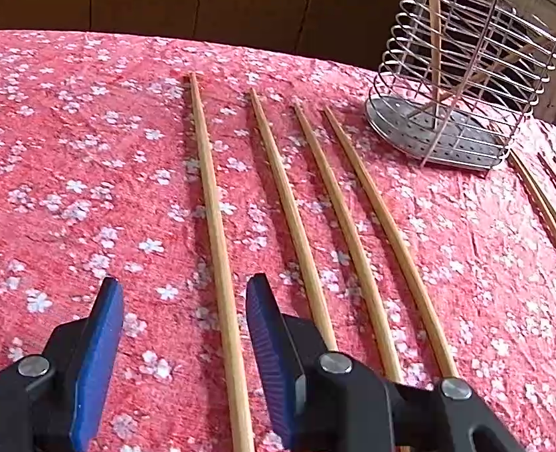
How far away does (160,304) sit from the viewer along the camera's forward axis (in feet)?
0.535

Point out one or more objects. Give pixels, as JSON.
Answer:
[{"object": "wire rack", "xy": [463, 72]}]

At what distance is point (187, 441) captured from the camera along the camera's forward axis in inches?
5.07

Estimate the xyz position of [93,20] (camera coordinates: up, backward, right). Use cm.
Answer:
(70.3, -116.8, -60.5)

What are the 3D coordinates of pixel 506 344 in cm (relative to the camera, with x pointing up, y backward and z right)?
(-6.8, -19.8, 13.1)

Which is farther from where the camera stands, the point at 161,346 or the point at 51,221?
the point at 51,221

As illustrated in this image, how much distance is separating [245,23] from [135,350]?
1.368 meters

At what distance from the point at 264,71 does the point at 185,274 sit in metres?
0.217

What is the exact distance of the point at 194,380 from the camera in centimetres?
14.6

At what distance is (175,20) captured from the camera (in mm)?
1235

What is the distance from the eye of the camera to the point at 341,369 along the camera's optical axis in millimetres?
77

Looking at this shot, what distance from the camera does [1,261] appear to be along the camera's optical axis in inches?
5.86

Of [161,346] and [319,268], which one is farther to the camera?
[319,268]

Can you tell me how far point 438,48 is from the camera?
0.252 meters

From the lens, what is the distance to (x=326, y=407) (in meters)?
0.070

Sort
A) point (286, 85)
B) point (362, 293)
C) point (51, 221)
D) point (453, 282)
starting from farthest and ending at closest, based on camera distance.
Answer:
point (286, 85) > point (453, 282) > point (362, 293) > point (51, 221)

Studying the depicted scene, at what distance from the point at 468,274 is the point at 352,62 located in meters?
1.418

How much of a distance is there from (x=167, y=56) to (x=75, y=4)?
1151 mm
